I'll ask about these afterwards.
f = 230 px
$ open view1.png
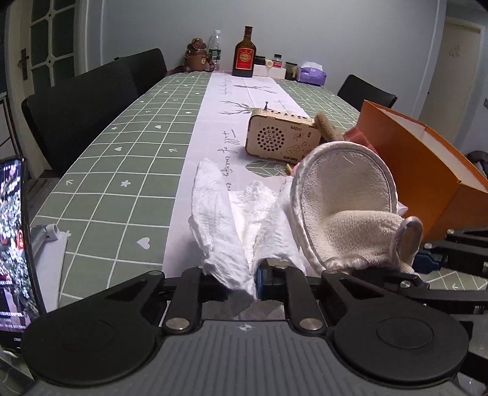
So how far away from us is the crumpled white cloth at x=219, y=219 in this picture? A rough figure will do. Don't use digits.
thirteen centimetres

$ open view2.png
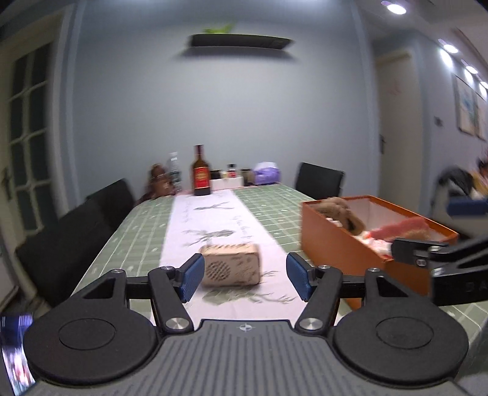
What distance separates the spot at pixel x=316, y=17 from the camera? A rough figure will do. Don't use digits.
one hundred eighteen centimetres

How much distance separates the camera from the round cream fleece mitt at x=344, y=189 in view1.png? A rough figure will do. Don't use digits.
eighteen centimetres

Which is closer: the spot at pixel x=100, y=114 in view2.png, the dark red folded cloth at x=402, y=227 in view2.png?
the dark red folded cloth at x=402, y=227 in view2.png

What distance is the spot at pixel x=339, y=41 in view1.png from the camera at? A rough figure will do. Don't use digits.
ninety-six centimetres

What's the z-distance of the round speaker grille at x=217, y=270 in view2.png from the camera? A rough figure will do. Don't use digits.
forty centimetres

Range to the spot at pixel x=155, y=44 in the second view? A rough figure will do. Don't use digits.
one hundred two centimetres

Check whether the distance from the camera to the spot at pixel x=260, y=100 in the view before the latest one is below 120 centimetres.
yes

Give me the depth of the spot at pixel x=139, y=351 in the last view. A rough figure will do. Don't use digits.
four centimetres

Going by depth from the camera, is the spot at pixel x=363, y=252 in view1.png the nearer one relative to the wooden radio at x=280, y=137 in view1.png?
yes

